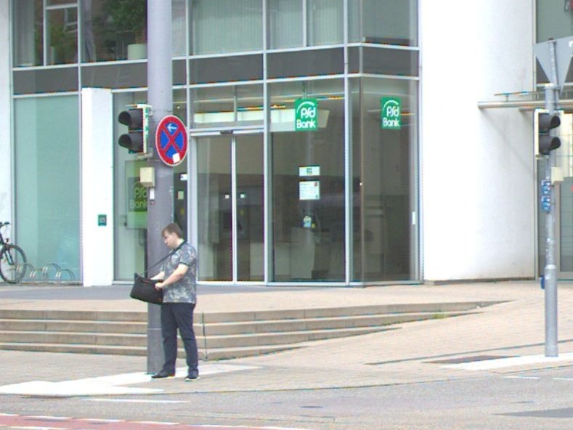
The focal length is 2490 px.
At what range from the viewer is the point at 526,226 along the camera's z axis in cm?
4384

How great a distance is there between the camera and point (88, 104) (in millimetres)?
46376

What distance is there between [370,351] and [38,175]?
1598cm

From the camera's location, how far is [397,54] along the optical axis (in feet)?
137

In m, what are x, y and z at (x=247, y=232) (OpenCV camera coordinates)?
(-0.74, 0.33, 47.52)

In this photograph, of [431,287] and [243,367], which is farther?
[431,287]

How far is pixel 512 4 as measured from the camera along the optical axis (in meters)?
43.6

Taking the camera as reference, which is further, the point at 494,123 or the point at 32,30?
the point at 32,30

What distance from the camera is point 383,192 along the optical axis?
41.3 meters

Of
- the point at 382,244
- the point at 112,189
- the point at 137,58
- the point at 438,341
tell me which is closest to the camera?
the point at 438,341

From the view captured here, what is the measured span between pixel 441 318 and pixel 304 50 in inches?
323

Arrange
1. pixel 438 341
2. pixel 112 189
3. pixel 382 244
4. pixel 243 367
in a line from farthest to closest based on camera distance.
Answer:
pixel 112 189 > pixel 382 244 > pixel 438 341 > pixel 243 367

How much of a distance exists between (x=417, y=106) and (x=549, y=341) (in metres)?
9.00

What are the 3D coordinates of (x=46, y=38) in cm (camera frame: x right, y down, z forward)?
(-452, -330, 4737)

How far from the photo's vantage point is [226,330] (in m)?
32.6

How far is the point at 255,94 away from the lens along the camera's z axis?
143 feet

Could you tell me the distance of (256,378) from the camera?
29191 millimetres

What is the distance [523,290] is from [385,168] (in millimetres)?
3179

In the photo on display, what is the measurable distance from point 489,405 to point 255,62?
19818mm

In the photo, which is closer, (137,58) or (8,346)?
(8,346)

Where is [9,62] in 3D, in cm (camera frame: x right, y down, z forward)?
(-516, -281, 4679)

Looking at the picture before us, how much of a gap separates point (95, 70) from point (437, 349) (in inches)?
598

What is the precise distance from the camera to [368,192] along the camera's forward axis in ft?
136
